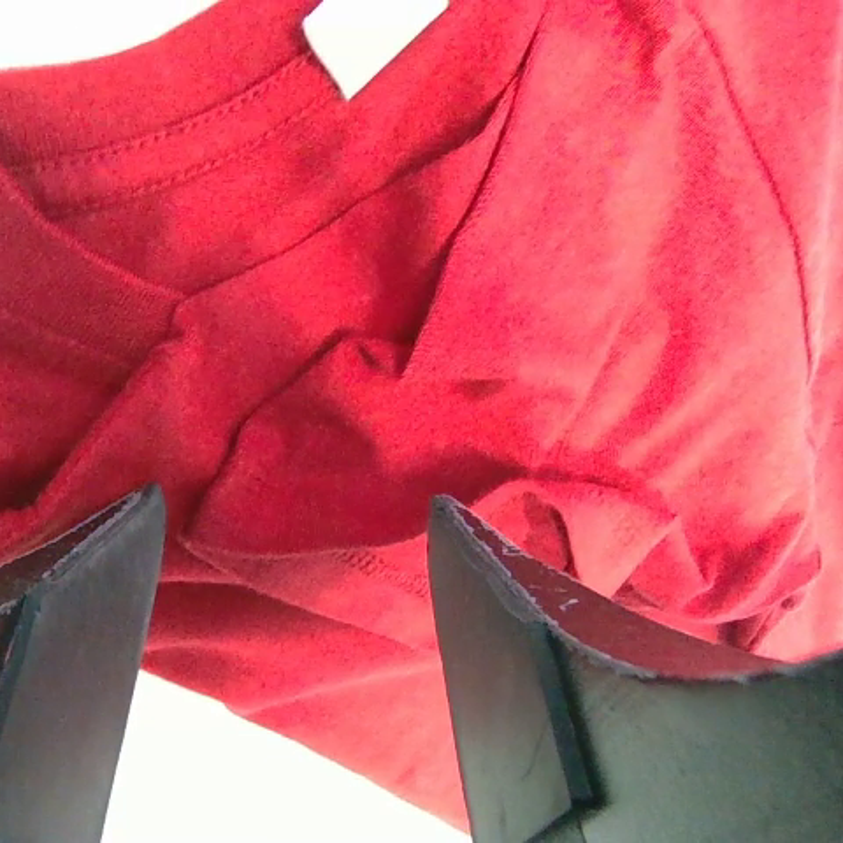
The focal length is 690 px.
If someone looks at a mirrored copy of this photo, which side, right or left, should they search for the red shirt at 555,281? left
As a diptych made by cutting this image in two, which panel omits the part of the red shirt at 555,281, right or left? left
